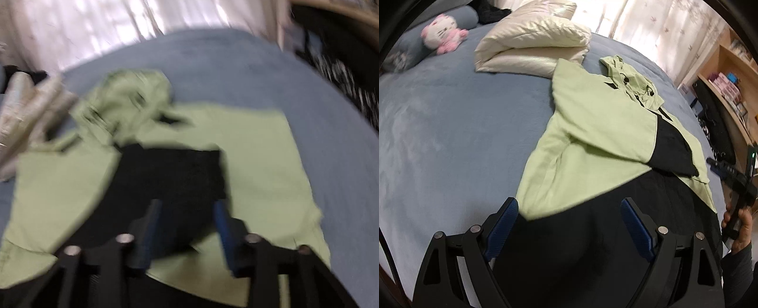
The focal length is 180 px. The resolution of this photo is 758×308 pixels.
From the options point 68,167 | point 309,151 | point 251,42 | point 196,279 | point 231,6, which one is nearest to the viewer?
point 196,279

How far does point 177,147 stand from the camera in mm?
285

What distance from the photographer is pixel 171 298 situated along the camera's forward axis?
143 millimetres

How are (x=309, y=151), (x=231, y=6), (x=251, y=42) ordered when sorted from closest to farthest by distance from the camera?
(x=309, y=151) < (x=251, y=42) < (x=231, y=6)

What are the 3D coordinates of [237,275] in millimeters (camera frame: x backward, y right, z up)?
(-63, 21, -53)

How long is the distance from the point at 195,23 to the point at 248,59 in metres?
0.729

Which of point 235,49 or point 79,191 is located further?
point 235,49

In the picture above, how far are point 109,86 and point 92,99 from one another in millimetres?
62

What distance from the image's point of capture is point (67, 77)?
792mm

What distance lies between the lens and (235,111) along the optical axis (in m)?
0.334

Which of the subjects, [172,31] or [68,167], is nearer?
[68,167]

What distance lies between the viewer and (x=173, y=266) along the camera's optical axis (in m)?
0.170

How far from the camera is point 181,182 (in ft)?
0.763

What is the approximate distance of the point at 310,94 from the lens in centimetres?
34.1

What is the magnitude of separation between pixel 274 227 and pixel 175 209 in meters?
0.120

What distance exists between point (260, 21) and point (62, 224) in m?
1.273

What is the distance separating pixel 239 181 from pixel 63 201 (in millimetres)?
295

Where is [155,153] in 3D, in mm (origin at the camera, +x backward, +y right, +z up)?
(-276, -52, 0)

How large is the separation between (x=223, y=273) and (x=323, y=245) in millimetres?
121

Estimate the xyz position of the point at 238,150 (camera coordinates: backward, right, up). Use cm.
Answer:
(-26.4, 7.4, 0.5)

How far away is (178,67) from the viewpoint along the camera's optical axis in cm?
51.5

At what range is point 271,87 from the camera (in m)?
0.378

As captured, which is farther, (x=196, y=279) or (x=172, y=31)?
(x=172, y=31)
